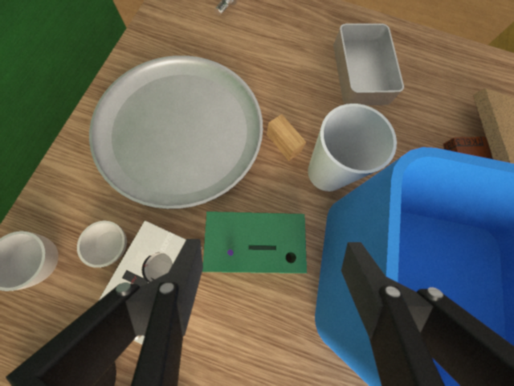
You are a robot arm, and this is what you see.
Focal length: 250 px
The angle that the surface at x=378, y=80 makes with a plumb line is 90 degrees.
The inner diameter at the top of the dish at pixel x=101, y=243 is 4.6 cm.
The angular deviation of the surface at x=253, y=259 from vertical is 90 degrees.
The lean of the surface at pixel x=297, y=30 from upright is 90 degrees.
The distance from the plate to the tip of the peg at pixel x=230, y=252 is 1.1 cm.
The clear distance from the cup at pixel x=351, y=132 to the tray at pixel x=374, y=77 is 8.2 cm.
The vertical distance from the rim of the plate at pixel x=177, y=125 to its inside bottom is 1.3 cm.
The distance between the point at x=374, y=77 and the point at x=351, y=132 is 15.5 cm.
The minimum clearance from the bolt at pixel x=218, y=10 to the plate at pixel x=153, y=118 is 9.5 cm.
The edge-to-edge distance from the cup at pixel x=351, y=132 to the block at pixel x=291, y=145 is 1.5 cm.
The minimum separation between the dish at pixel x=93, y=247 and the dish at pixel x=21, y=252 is 2.9 cm.
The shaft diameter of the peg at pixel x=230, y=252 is 0.6 cm.
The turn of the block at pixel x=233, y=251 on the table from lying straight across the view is 1 degree.
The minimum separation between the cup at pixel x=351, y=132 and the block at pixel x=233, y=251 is 4.4 cm.
